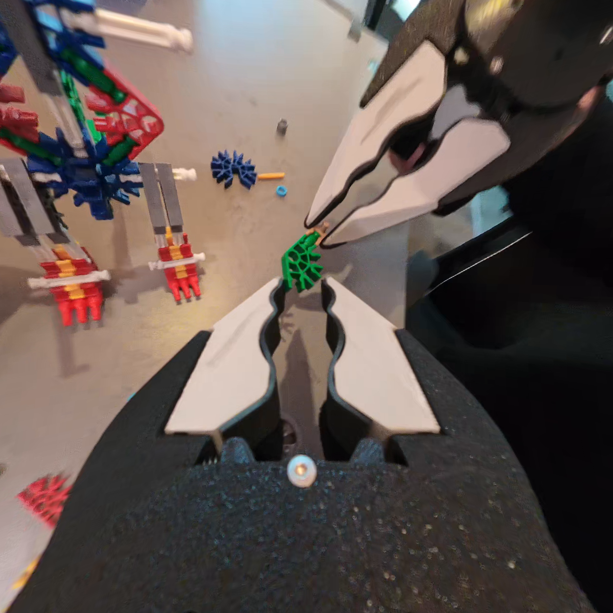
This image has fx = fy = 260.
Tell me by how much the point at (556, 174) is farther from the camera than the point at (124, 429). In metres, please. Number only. 0.149
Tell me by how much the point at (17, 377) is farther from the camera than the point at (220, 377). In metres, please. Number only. 0.057
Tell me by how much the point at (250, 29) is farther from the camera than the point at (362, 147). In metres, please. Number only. 0.154
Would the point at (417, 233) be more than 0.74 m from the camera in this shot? yes
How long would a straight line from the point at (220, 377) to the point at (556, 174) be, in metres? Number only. 0.298
